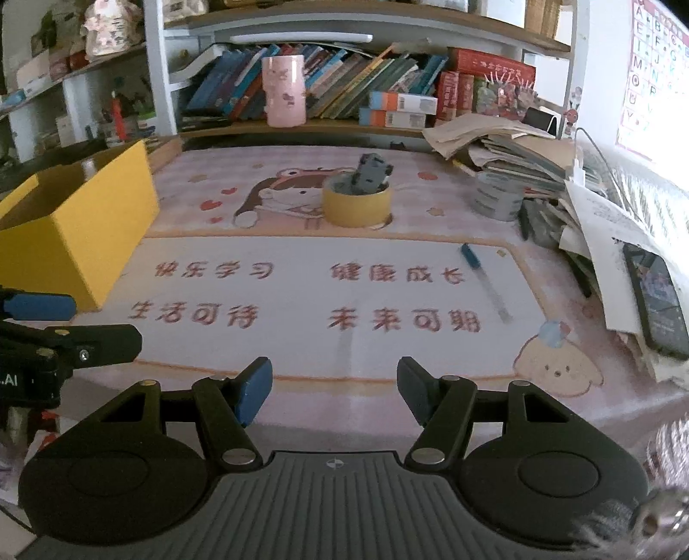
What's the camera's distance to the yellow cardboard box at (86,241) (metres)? 0.252 metres.
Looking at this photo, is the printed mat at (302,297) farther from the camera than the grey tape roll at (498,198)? No.
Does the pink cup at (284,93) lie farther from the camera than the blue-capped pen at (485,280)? Yes.
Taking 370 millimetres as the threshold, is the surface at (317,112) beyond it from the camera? Yes.
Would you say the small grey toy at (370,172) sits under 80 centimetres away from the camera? Yes.
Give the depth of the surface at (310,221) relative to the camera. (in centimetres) 40.1 centimetres.
